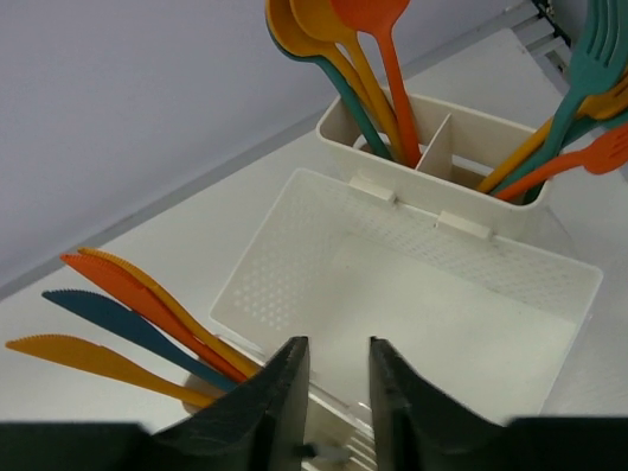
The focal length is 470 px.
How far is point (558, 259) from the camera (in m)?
0.23
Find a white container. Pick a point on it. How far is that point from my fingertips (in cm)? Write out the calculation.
Where the fingertips would meet: at (337, 348), depth ~ 14.9 cm
White container: at (476, 137), depth ~ 25.2 cm
Ahead = object depth - fingertip depth = 25.2 - 14.9 = 10.3 cm
Right of the fingertips ~ 7.6 cm
Down from the fingertips ~ -10.0 cm
Straight-line distance = sqrt(ahead**2 + right**2 + down**2) = sqrt(10.3**2 + 7.6**2 + (-10.0)**2) = 16.2 cm
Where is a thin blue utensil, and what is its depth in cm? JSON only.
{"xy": [95, 307], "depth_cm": 21.2}
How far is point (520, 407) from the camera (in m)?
0.30
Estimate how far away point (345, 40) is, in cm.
24.4
